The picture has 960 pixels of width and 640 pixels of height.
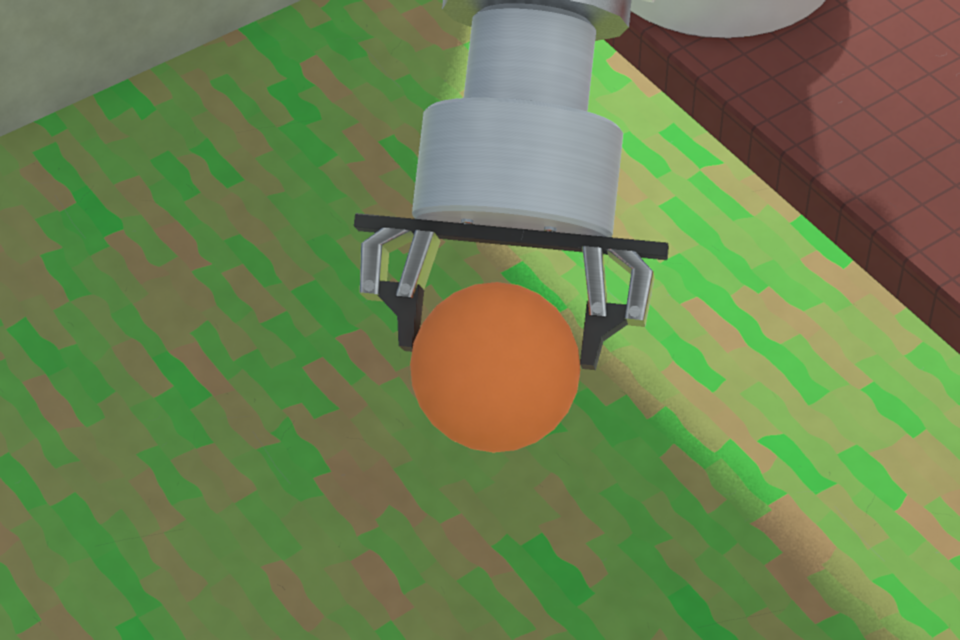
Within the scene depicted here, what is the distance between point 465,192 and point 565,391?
89mm

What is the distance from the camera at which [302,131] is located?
250.0 centimetres

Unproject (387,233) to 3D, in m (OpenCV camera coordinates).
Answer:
(-0.038, -0.035, 0.944)

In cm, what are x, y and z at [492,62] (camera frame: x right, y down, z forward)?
(0.5, -10.5, 93.8)

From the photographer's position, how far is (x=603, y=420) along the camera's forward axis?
223.1 cm

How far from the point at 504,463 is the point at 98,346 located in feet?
1.407

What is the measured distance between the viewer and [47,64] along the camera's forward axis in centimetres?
247.1

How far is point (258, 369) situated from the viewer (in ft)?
7.463

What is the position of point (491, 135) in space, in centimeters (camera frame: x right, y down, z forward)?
(0.5, -7.3, 91.5)

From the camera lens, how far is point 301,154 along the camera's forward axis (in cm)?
247.6

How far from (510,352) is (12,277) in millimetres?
1530

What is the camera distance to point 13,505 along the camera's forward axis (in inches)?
85.19

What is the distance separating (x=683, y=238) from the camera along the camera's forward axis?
2392 mm

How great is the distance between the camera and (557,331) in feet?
3.021

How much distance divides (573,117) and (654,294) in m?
1.428

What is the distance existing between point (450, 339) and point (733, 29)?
14.16 inches

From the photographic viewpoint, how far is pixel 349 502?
2.165 metres

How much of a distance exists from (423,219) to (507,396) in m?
0.089
